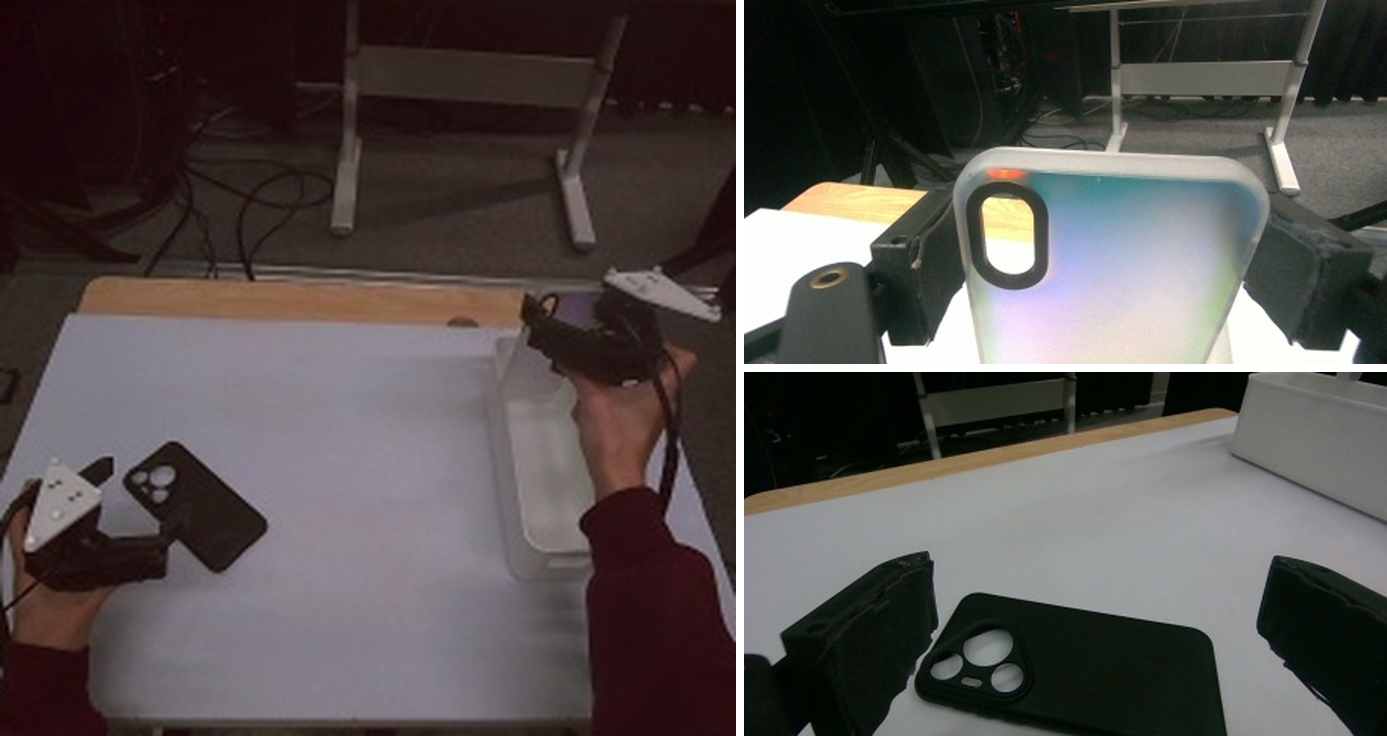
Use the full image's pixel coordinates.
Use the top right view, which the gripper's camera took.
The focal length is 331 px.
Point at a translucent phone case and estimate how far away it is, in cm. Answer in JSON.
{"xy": [1123, 273], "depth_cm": 7.7}
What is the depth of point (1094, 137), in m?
1.81
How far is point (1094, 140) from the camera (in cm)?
179.3
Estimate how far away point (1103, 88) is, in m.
2.04
